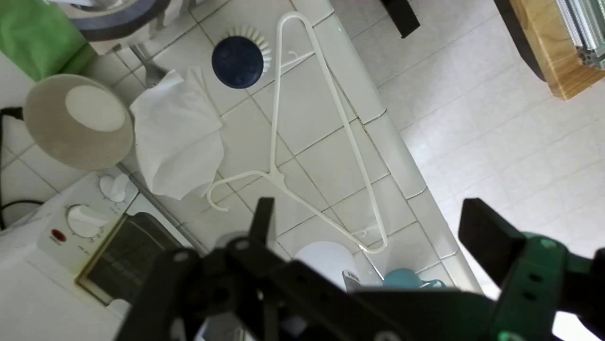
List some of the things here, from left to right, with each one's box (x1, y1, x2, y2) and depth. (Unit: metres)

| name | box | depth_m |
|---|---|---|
| green cloth | [0, 0, 96, 81] | 0.412 |
| white toaster oven | [0, 168, 191, 341] | 0.366 |
| beige bowl | [23, 74, 133, 170] | 0.439 |
| white paper towel | [130, 67, 224, 200] | 0.486 |
| blue scrub brush | [212, 26, 272, 89] | 0.385 |

